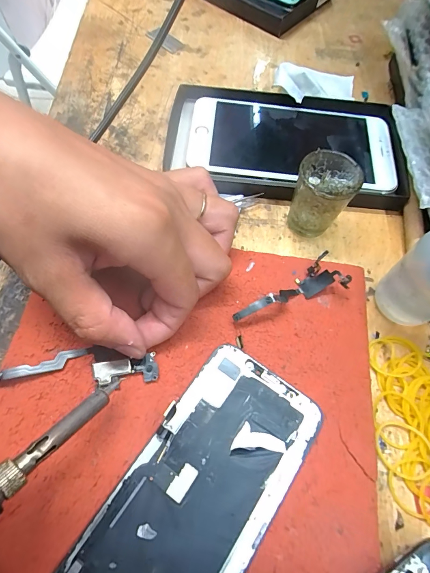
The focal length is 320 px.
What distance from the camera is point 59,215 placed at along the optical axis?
13.0cm

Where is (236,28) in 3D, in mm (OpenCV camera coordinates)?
(22, -260, 326)

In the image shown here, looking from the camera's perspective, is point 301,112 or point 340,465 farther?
point 301,112

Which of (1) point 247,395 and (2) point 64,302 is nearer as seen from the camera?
(2) point 64,302

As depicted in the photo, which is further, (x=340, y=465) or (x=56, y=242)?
(x=340, y=465)

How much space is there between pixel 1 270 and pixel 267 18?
325mm

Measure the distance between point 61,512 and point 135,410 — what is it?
0.177 feet

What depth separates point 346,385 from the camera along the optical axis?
0.180 m

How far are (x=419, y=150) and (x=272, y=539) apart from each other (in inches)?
9.32

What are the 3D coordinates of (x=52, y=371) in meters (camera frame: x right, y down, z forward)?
(-0.089, 0.046, 0.177)

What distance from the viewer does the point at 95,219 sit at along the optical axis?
0.428 feet

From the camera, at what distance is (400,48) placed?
243mm

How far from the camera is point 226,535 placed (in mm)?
148

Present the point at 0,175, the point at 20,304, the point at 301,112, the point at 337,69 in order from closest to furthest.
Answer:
1. the point at 0,175
2. the point at 20,304
3. the point at 301,112
4. the point at 337,69

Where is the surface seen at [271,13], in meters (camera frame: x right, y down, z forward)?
(0.053, -0.259, 0.307)

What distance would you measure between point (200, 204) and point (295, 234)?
7.9 cm

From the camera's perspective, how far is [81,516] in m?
0.152

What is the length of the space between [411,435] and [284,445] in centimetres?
7.0

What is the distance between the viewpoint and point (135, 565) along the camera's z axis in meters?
0.143

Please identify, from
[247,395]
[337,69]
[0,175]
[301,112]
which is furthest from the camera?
[337,69]

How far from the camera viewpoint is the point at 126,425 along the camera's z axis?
16.9 cm

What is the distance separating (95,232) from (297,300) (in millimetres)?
124

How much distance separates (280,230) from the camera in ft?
0.744
